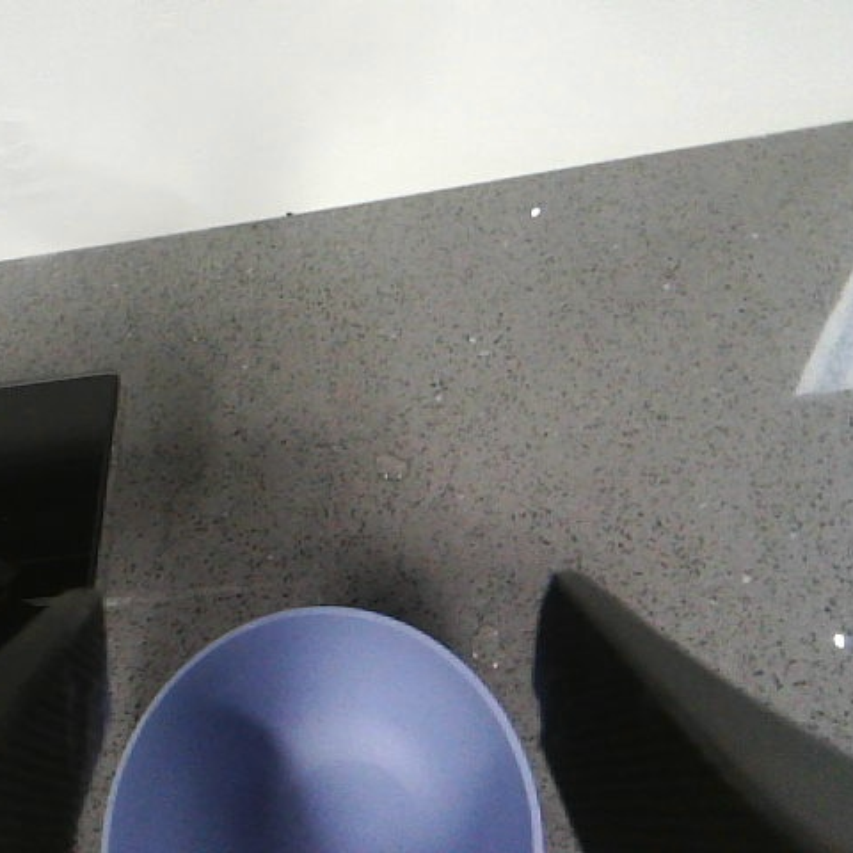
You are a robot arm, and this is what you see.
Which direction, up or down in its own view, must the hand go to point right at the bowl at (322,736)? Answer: Down
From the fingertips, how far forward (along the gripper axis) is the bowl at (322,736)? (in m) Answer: Roughly 0.195 meters
